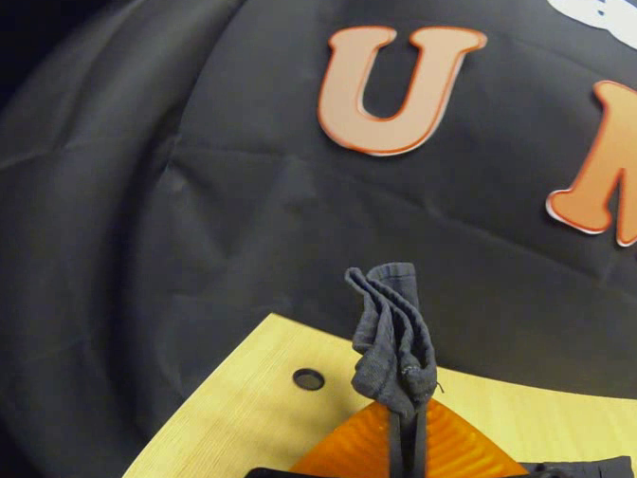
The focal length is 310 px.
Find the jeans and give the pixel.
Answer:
(394, 342)

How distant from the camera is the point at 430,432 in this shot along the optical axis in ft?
0.270

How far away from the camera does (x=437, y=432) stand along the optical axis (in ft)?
0.268

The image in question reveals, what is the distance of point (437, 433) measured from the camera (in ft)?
0.263

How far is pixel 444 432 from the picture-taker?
0.080m

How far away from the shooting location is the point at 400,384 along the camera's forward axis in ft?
0.331

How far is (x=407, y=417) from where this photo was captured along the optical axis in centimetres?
9.1

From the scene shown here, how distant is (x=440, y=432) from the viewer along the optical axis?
0.080 m
